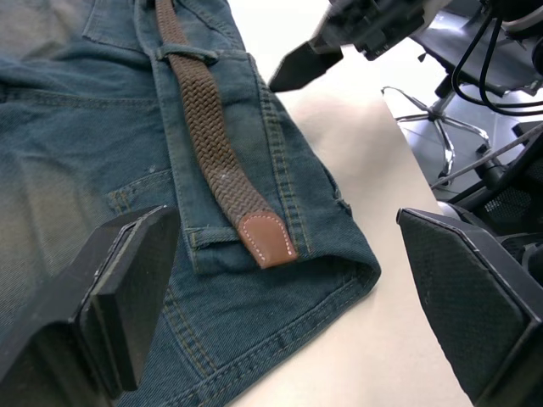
Query: Am I right that the point at [102, 80] is closer to the camera than the point at [301, 354], or not?
Result: no
Query: Estimate the true distance between the point at [145, 254] and the point at [258, 113]. I need it in cm.
Result: A straight line from the point at [145, 254] to the point at [258, 113] would be 21.5 cm long.
Query: Say which is nearer to the lens: the point at [343, 328] or the point at [145, 254].
Result: Of the two, the point at [343, 328] and the point at [145, 254], the one nearest the camera is the point at [145, 254].
